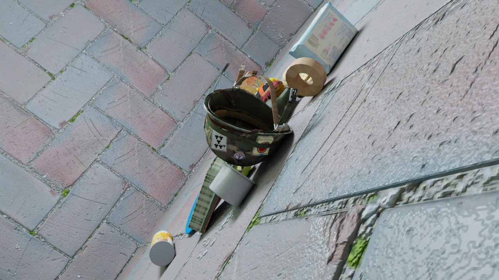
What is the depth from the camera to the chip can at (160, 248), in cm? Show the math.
Opposite edges: (162, 230), (162, 266)
Physical size across the line of sight ≈ 11.8 cm
Size in the image = 266 − 230 = 36 px
Focal length ≈ 360 px
Distance = focal length × physical size ÷ size in the image = 360 × 11.8 ÷ 36 = 118.0 cm
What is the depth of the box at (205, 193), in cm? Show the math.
Opposite edges: (223, 160), (195, 231)
Physical size across the line of sight ≈ 19.7 cm
Size in the image = √((223 − 195)² + (231 − 160)²) = 76 px
Distance = focal length × physical size ÷ size in the image = 360 × 19.7 ÷ 76 = 93.3 cm
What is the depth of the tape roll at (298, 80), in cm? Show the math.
Opposite edges: (290, 65), (321, 90)
Physical size across the line of sight ≈ 9.6 cm
Size in the image = √((321 − 290)² + (90 − 65)²) = 40 px
Distance = focal length × physical size ÷ size in the image = 360 × 9.6 ÷ 40 = 86.4 cm
